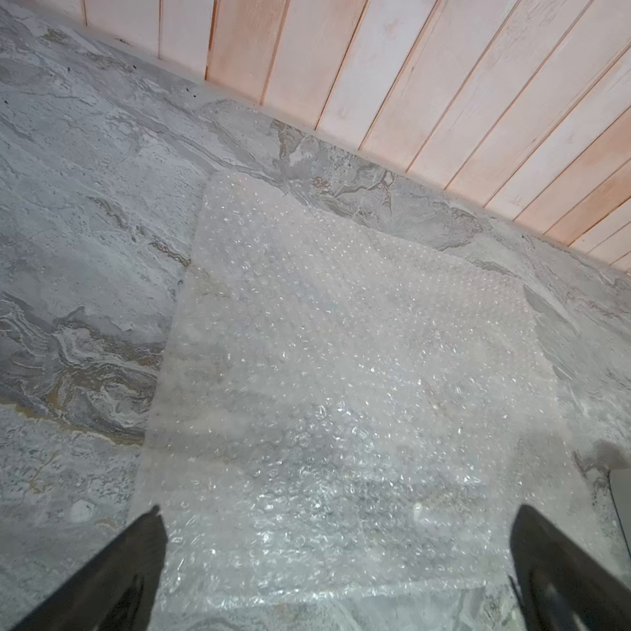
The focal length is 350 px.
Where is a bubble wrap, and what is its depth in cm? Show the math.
Pixel: (354, 390)
Edges: (306, 599), (395, 238)
Apparent size = sqrt((395 - 306)^2 + (599 - 238)^2) = 372 px
True size: about 30.7 cm
Distance from the camera = focal length * true size / apparent size = 350 * 30.7 / 372 = 28.9 cm
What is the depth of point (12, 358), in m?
0.199
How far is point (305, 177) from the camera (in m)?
0.372
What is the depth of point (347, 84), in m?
0.410
